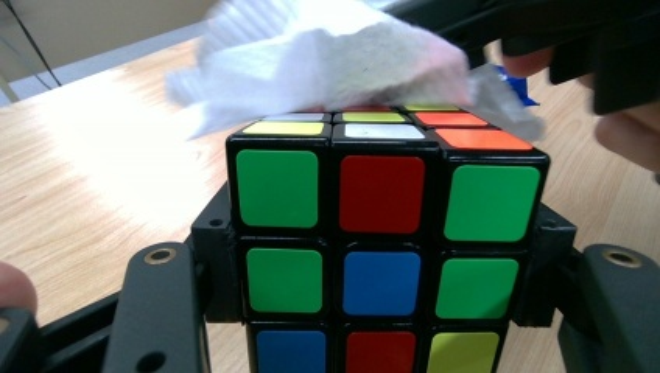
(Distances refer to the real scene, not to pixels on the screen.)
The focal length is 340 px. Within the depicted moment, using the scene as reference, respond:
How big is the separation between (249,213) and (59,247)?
0.219m

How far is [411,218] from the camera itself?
0.219 feet

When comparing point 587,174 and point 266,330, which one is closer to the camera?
point 266,330

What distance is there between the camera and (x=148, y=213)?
0.234 metres

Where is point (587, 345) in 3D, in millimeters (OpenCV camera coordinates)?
(49, 30, 63)

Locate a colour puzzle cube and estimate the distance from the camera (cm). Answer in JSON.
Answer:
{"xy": [385, 226], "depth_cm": 6.8}

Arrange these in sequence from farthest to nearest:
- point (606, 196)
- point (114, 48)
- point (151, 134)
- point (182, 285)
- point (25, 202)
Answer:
point (114, 48) > point (151, 134) > point (25, 202) > point (606, 196) > point (182, 285)

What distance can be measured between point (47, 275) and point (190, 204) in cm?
9.0

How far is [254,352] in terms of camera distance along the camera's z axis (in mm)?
80

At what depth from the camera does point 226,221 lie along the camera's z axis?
7.4 cm

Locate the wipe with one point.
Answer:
[327,59]

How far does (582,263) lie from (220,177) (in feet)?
0.769

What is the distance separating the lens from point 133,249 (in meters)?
0.212

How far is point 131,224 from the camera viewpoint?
8.96 inches

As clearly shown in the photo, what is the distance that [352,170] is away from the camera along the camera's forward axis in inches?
2.51

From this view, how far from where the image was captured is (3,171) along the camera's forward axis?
27.8cm

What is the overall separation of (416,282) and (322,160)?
3.3 centimetres

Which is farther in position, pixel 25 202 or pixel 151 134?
pixel 151 134

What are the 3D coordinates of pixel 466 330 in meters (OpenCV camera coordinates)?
(0.031, 0.032, 0.075)
